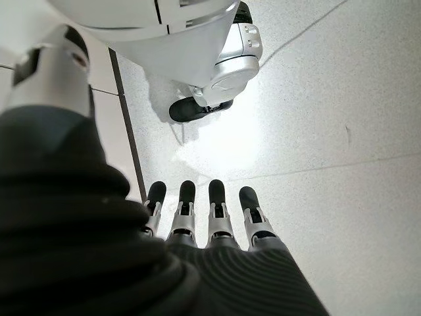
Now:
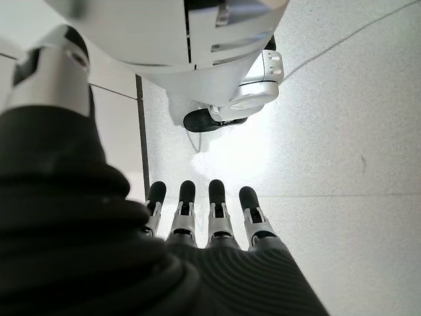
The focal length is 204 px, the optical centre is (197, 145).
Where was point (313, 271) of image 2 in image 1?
[311, 242]
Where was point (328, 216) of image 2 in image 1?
[320, 188]
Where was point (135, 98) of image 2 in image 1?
[116, 94]
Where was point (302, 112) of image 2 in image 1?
[285, 90]
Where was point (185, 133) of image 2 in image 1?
[172, 125]
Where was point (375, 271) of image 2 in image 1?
[369, 234]
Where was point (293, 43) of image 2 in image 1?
[269, 21]
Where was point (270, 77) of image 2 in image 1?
[249, 51]
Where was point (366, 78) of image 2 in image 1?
[342, 49]
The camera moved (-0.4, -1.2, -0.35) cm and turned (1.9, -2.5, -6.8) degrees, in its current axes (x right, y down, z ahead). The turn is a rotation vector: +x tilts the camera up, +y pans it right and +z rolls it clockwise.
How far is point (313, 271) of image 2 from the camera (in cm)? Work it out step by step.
In image 1: (311, 242)
Lens distortion: too large to triangulate
Depth by eye ~ 62.0 cm
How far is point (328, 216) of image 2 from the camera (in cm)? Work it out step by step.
In image 1: (320, 188)
Lens distortion: too large to triangulate
Depth by eye ~ 60.2 cm
